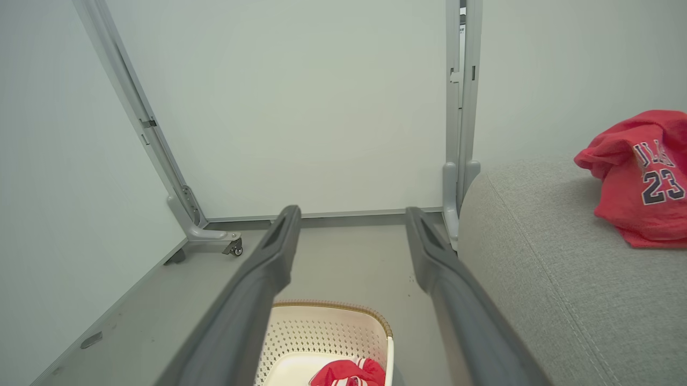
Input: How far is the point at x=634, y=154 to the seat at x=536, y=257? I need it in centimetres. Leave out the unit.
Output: 14.8
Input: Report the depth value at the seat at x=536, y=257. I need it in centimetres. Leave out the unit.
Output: 30.9
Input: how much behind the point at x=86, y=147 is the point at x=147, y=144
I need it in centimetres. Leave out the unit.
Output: 16.6
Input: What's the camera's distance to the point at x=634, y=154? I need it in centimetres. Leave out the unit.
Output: 26.3
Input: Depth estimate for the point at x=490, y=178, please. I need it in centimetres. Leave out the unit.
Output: 49.4
